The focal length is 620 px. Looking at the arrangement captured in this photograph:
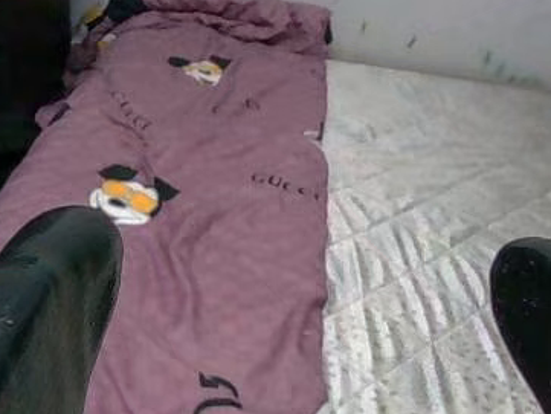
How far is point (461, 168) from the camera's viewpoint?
3.408 feet

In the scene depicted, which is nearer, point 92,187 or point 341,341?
point 341,341

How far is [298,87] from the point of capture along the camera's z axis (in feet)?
3.767

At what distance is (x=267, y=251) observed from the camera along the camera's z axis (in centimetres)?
73.1

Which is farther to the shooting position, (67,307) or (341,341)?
(341,341)

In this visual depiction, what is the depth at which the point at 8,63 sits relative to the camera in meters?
1.085

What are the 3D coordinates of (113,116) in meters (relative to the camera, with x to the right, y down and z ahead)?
(-0.248, -0.137, 0.947)

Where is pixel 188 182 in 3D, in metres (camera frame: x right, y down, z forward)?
(-0.117, -0.032, 0.831)

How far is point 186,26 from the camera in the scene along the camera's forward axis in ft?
4.188

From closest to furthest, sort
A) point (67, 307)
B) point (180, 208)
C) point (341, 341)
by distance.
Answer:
1. point (67, 307)
2. point (341, 341)
3. point (180, 208)

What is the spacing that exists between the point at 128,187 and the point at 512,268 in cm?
75.5

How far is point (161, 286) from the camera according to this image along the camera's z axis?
656mm

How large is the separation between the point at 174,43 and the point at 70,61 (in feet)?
0.898

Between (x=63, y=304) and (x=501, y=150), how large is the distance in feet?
3.766

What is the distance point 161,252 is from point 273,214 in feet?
0.533

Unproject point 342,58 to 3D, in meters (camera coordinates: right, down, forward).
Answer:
(0.152, -0.339, 1.432)

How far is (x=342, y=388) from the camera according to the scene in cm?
60.3

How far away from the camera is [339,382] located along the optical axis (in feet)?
1.993

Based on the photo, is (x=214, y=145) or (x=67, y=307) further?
(x=214, y=145)

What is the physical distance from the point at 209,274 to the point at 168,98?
44.9 centimetres

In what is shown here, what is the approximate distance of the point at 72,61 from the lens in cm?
134.5

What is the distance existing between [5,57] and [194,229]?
0.569 meters

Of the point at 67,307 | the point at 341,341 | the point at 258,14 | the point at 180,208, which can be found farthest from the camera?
the point at 258,14
